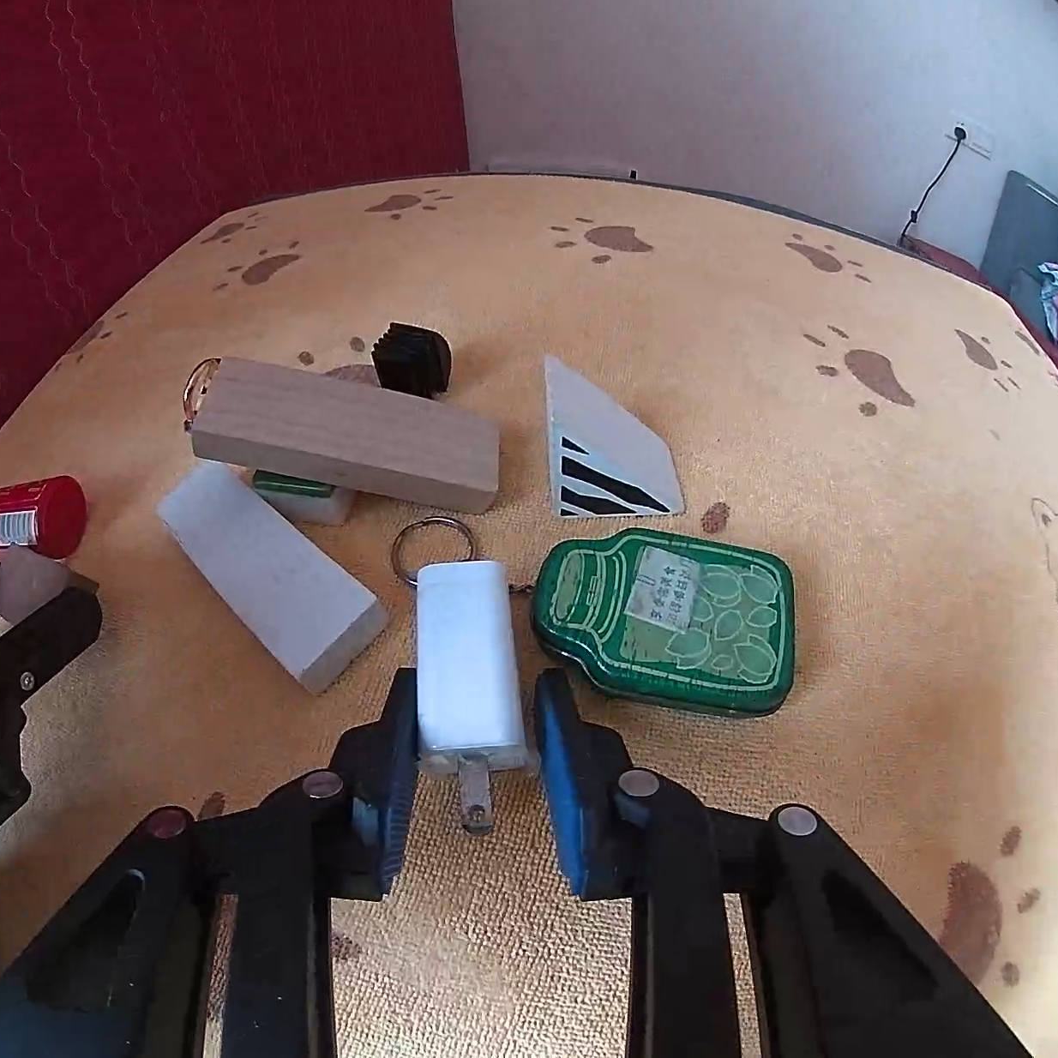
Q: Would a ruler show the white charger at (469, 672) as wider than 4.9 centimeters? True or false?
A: False
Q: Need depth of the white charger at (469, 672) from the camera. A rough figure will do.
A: I'd estimate 10 centimeters.
